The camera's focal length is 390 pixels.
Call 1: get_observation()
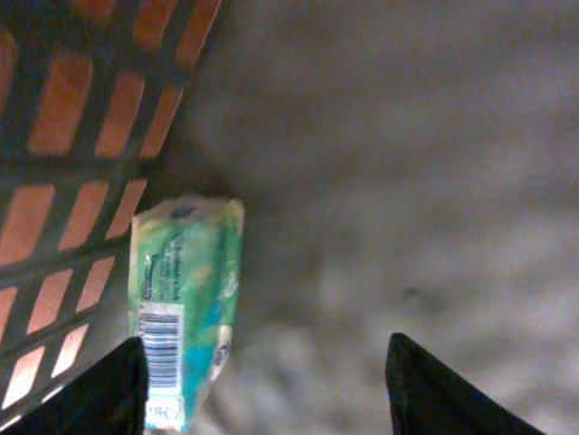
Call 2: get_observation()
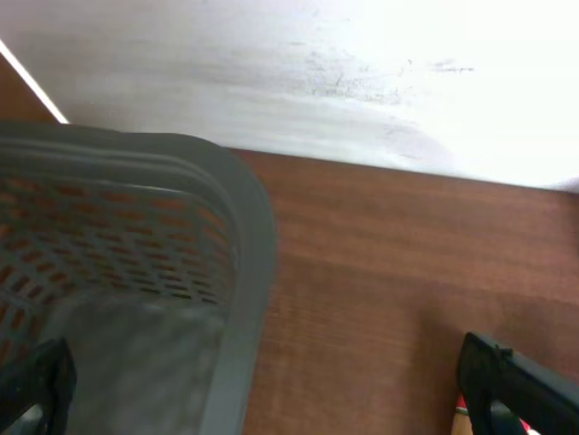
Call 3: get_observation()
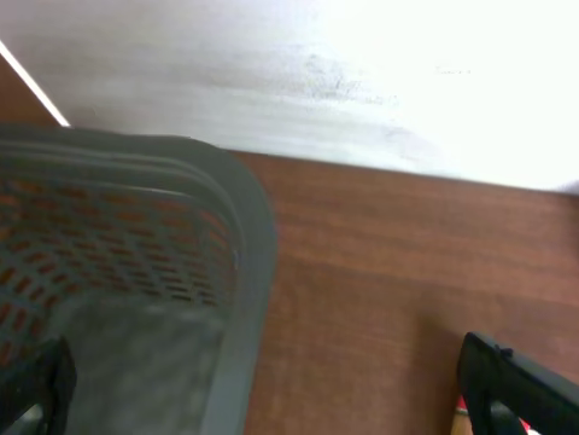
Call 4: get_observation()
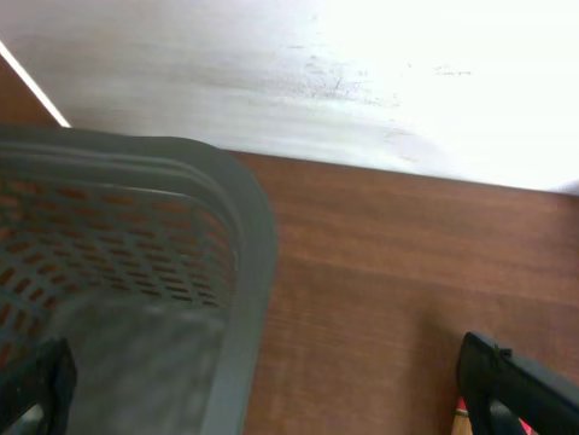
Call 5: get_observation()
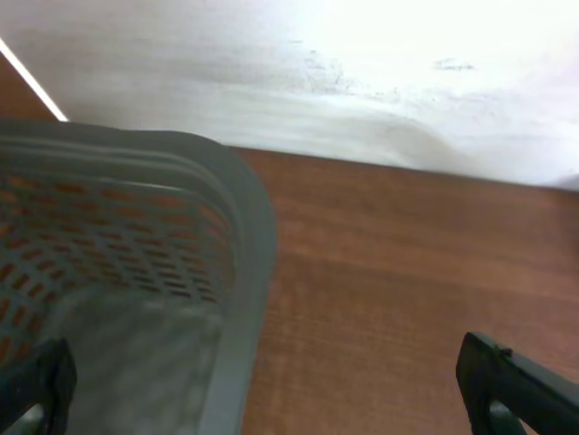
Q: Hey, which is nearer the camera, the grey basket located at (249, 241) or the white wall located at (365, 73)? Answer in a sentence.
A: Checking the grey basket located at (249, 241) against the white wall located at (365, 73), the one with less depth is the grey basket.
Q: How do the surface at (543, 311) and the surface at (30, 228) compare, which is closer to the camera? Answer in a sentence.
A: The nearer to the camera, of the surface at (543, 311) and the surface at (30, 228), is the surface at (30, 228).
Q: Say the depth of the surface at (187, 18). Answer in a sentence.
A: The distance from the camera to the surface at (187, 18) is 39.8 centimeters.
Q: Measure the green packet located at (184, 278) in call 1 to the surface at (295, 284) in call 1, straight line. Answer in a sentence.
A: The direct distance between the green packet located at (184, 278) in call 1 and the surface at (295, 284) in call 1 works out to 6.1 centimeters.
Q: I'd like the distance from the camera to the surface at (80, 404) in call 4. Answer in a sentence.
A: The depth of the surface at (80, 404) in call 4 is 38.9 centimeters.
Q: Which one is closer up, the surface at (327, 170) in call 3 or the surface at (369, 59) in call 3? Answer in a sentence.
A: When the surface at (327, 170) in call 3 and the surface at (369, 59) in call 3 are compared by distance to the camera, the closer is the surface at (369, 59) in call 3.
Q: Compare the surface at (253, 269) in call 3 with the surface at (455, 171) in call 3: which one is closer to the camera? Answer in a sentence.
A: Looking at the surface at (253, 269) in call 3 and the surface at (455, 171) in call 3, what sits nearer the lens is the surface at (253, 269) in call 3.
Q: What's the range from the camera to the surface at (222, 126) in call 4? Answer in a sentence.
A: The surface at (222, 126) in call 4 has a depth from the camera of 54.1 centimeters.
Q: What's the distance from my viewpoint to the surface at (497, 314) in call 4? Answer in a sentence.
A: The distance between the lens and the surface at (497, 314) in call 4 is 45.4 centimeters.
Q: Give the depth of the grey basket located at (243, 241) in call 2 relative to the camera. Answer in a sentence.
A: The depth of the grey basket located at (243, 241) in call 2 is 19.1 centimeters.
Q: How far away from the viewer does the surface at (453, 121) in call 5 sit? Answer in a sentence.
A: The z-distance from the camera to the surface at (453, 121) in call 5 is 45.9 centimeters.
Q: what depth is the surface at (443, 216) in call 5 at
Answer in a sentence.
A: As far as I can tell, the surface at (443, 216) in call 5 is 51.2 centimeters from the camera.
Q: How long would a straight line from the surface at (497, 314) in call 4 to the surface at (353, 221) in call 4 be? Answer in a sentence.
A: The straight-line distance between the surface at (497, 314) in call 4 and the surface at (353, 221) in call 4 is 19.6 centimeters.
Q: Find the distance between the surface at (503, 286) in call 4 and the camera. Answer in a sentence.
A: Seen from the camera, the surface at (503, 286) in call 4 lies at a depth of 46.9 centimeters.
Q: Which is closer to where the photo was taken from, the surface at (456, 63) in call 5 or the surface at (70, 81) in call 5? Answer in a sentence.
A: Comparing the surface at (456, 63) in call 5 and the surface at (70, 81) in call 5, the smaller distance from the camera belongs to the surface at (456, 63) in call 5.
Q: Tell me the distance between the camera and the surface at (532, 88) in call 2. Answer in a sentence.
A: The surface at (532, 88) in call 2 appears at a camera distance of 39.6 centimeters.
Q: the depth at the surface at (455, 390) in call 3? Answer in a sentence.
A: In camera coordinates, the surface at (455, 390) in call 3 has a depth of 41.7 centimeters.
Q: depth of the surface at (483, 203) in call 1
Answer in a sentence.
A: As far as I can tell, the surface at (483, 203) in call 1 is 15.4 centimeters from the camera.
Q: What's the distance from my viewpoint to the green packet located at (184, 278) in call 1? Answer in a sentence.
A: The camera sees the green packet located at (184, 278) in call 1 at a depth of 12.2 centimeters.
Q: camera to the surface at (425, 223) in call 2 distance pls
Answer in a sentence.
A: The surface at (425, 223) in call 2 has a depth from the camera of 50.8 centimeters.
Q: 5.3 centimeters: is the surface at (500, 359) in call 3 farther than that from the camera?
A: Yes.
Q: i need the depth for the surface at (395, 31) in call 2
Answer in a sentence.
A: From where the picture was taken, the surface at (395, 31) in call 2 is about 36.9 centimeters away.
